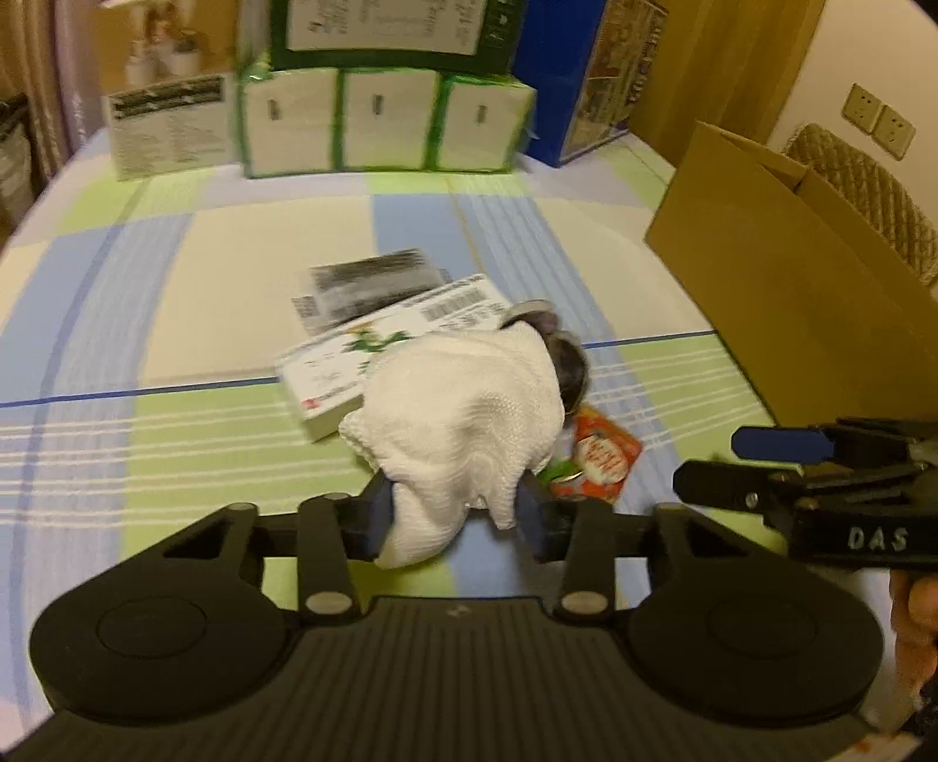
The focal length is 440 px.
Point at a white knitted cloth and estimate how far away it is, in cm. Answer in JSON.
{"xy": [461, 411], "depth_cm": 14.6}
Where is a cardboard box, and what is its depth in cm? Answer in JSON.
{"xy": [832, 329], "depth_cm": 20.3}
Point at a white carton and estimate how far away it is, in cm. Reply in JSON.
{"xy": [320, 374], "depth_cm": 19.4}
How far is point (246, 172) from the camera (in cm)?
32.0
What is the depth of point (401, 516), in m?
0.142
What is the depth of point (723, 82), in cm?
58.1
